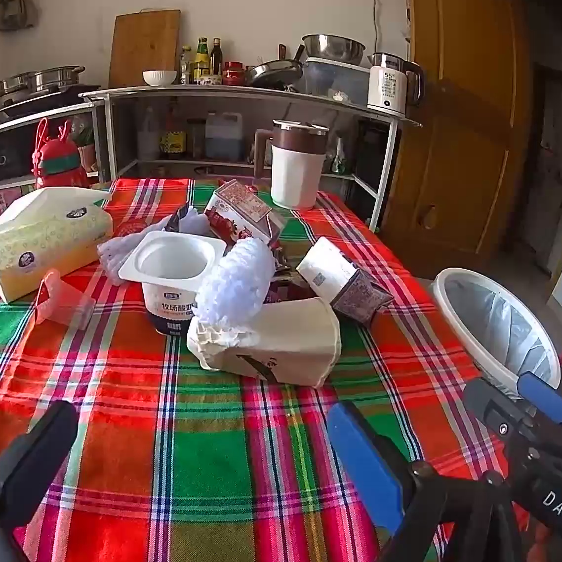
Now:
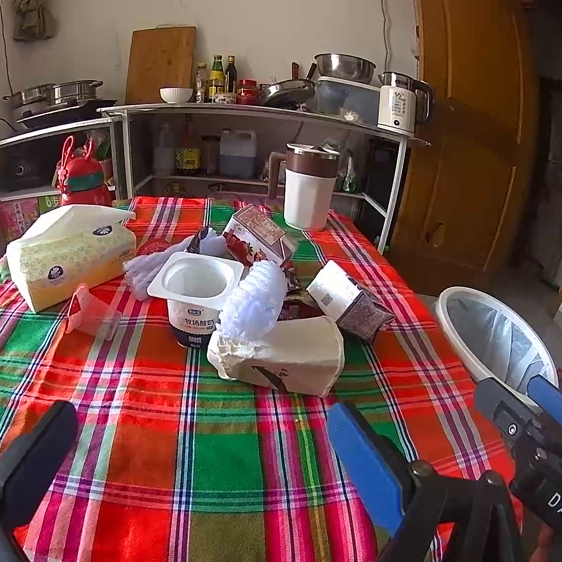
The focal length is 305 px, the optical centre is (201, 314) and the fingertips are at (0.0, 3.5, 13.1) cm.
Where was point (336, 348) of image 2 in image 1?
[331, 333]
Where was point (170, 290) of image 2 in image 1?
[144, 272]
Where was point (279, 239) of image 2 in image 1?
[265, 215]
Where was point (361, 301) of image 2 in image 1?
[357, 280]
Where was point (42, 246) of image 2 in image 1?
[13, 232]
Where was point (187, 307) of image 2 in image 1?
[164, 291]
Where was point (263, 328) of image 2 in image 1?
[247, 312]
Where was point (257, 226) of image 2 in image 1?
[241, 202]
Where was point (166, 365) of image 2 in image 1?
[143, 356]
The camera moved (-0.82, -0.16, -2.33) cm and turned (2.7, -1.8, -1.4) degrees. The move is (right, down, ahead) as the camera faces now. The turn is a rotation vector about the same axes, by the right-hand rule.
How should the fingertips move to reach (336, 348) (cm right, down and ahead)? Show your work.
In image 1: (331, 333)
Lens distortion: small
Without the rotation = (331, 333) rotated by (-2.7, 1.8, 1.4) degrees = (342, 351)
Parallax in x = 342 - 336 = 6 px, too small to triangulate
Depth ~ 18.1 cm
Right of the camera ~ 8.7 cm
Down from the camera ~ 2.2 cm
Offset = (right, down, depth) - fingertips = (8.7, 2.2, 18.1) - (0.0, 3.5, 13.1) = (8.7, -1.3, 5.0) cm
Between the fingers? no
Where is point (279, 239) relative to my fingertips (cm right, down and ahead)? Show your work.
In image 1: (265, 215)
Lens distortion: small
Without the rotation = (265, 215) rotated by (-2.7, 1.8, 1.4) degrees = (276, 232)
Parallax in y = 232 - 239 = -7 px, too small to triangulate
Depth ~ 30.0 cm
Right of the camera ~ 8.1 cm
Down from the camera ~ -7.7 cm
Offset = (right, down, depth) - fingertips = (8.1, -7.7, 30.0) - (0.0, 3.5, 13.1) = (8.1, -11.2, 16.9) cm
Between the fingers? no
